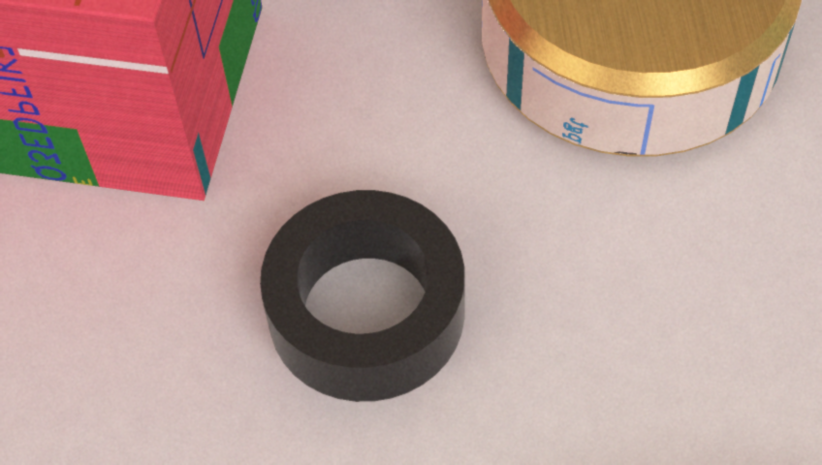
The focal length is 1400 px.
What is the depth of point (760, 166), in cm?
37.7
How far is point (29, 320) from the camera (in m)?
0.358
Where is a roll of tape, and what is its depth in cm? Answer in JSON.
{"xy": [346, 240], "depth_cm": 35.6}
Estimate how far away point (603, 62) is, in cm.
35.3
